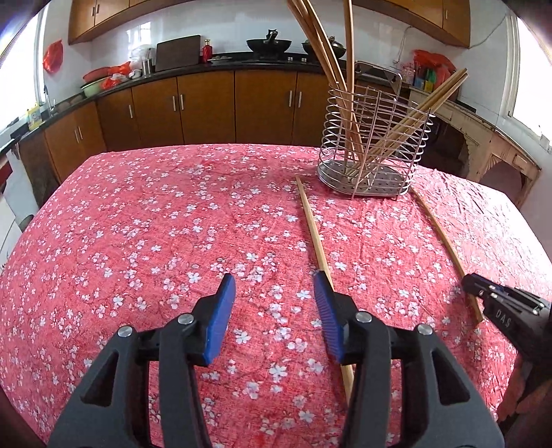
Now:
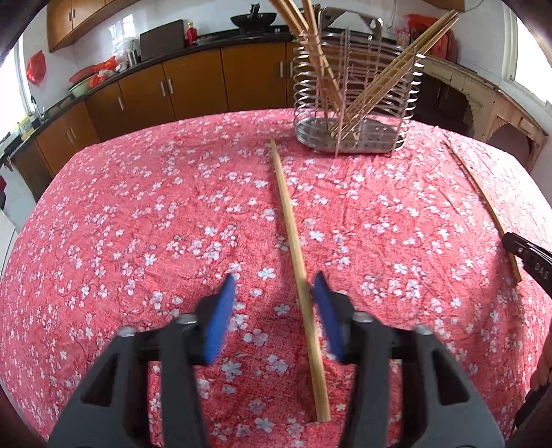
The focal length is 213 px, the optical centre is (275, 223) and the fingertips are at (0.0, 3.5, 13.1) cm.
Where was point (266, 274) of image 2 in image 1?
[303, 295]
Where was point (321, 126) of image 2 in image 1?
[339, 170]
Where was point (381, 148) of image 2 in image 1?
[389, 192]
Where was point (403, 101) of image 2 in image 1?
[413, 153]
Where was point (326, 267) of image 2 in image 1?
[349, 291]
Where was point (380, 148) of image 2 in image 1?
[388, 192]
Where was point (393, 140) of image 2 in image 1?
[400, 185]
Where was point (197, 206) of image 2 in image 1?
[237, 233]
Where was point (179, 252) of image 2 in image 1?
[224, 273]
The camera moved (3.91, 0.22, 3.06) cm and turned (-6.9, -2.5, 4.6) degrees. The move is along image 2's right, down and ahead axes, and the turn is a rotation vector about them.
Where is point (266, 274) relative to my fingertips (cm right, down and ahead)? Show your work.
Same point in image 1: (303, 295)
Lens distortion: small
Without the rotation = (303, 295) rotated by (6.9, 2.5, -4.6) degrees = (316, 265)
Shift in x = 316 - 266 = 50 px
Pixels from centre = 316 - 275 = 41 px
Depth = (focal length * move right - pixels from centre * move ahead) / shift = (213 * 3.91 - 41 * 3.06) / 50 = (832.83 - 125.46) / 50 = 707.37 / 50 = 14.1 cm
Right of the camera = (x - centre x) * depth / focal length = (266 - 275) * 14.1 / 213 = -0.6 cm
Down from the camera = (y - centre y) * depth / focal length = (274 - 223) * 14.1 / 213 = 3.4 cm
From the fingertips = (right, down, depth) - fingertips = (-0.6, 3.4, 14.1) - (0.0, 3.5, 13.1) = (-0.6, -0.1, 1.0) cm
Would closing now pinch that exact spot? maybe
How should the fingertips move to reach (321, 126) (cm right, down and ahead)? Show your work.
Same point in image 1: (339, 170)
Lens distortion: small
Without the rotation = (339, 170) rotated by (6.9, 2.5, -4.6) degrees = (346, 135)
Shift in x = 346 - 321 = 25 px
Pixels from centre = 346 - 275 = 71 px
Depth = (focal length * move right - pixels from centre * move ahead) / shift = (213 * 3.91 - 71 * 3.06) / 25 = (832.83 - 217.26) / 25 = 615.57 / 25 = 24.6 cm
Right of the camera ~ 5.9 cm
Down from the camera ~ -12.3 cm
From the fingertips = (right, down, depth) - fingertips = (5.9, -12.3, 24.6) - (0.0, 3.5, 13.1) = (5.9, -15.8, 11.5) cm
Would closing now pinch that exact spot? no
